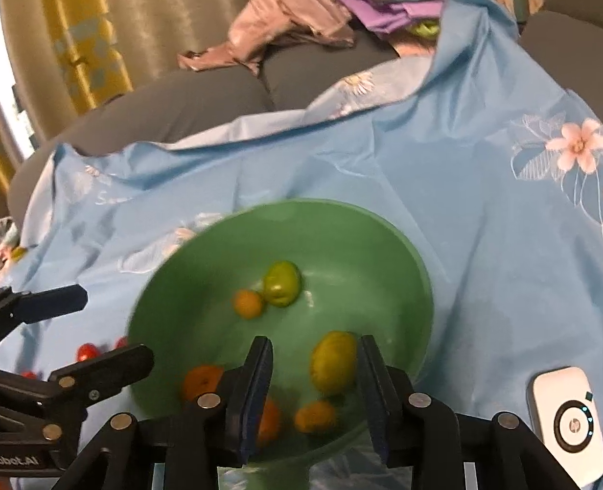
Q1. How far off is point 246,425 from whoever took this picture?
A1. ~2.7 inches

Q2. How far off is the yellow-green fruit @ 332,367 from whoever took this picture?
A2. ~7.3 inches

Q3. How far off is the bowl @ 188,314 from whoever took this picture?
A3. ~9.7 inches

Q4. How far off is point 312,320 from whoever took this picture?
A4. ~9.8 inches

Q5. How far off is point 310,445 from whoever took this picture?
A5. ~6.4 inches

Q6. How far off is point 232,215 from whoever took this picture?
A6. ~10.1 inches

